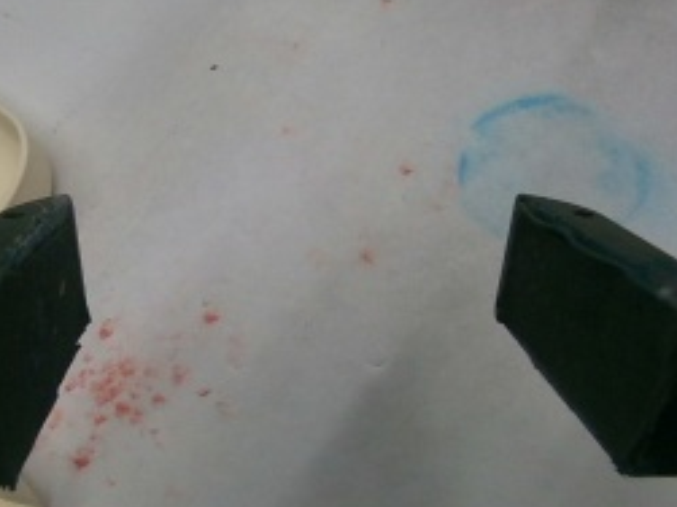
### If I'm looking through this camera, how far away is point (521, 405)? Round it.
5 in.

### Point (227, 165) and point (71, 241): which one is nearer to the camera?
Point (71, 241).

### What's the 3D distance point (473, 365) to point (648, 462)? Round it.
2 in.

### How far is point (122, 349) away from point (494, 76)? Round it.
5 in.

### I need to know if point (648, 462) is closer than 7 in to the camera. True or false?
True.

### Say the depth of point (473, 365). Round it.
6 in.

